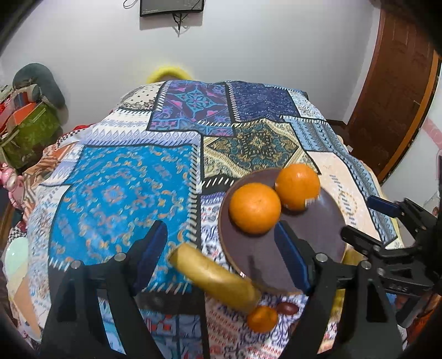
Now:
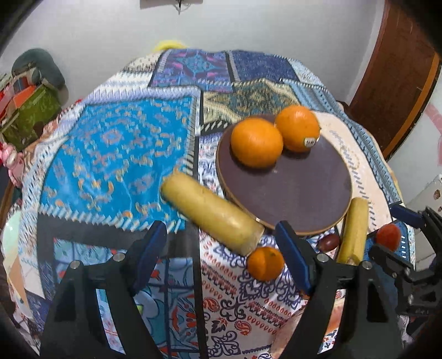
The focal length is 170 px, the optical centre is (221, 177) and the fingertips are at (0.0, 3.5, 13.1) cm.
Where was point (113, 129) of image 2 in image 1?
[114, 185]
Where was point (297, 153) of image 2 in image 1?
[296, 211]
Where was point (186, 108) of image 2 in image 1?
[186, 160]
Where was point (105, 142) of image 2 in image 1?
[107, 201]
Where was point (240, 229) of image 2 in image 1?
[240, 296]
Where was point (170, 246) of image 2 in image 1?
[179, 305]
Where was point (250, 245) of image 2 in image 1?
[249, 308]
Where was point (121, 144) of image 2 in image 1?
[124, 203]
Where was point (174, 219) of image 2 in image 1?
[181, 282]
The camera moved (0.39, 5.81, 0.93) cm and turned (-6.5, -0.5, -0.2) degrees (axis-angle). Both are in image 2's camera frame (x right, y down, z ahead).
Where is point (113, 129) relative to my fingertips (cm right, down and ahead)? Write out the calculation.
Same point in image 1: (114, 185)
Lens distortion: too large to triangulate
Depth ≈ 21.0 cm
Right of the camera ≈ -16.2 cm
Down from the camera ≈ -7.2 cm
Offset = (right, down, depth) - fingertips = (-16.2, -7.2, 21.0) - (0.0, 3.5, 13.1) = (-16.2, -10.7, 7.9) cm
If I closed now, would that point be between the fingertips? no
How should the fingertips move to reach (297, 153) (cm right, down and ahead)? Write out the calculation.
Same point in image 1: (296, 211)
Lens distortion: too large to triangulate
Depth ≈ 23.4 cm
Right of the camera ≈ 11.2 cm
Down from the camera ≈ -3.7 cm
Offset = (right, down, depth) - fingertips = (11.2, -3.7, 23.4) - (0.0, 3.5, 13.1) = (11.2, -7.2, 10.3) cm
If I closed now, would that point be between the fingertips? no
